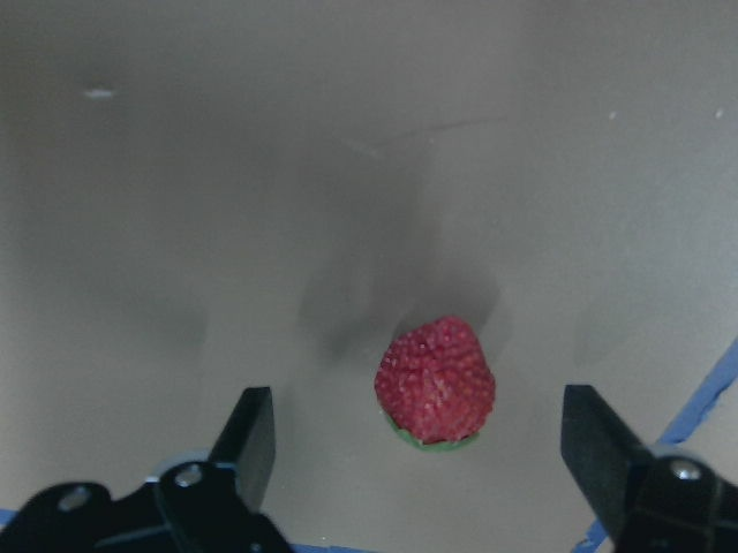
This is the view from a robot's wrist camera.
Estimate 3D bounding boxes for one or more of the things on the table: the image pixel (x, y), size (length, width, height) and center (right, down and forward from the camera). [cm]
1. red raspberry: [435, 381], [3.0, 2.3, 2.9], [1.7, 2.7, 14.9] cm

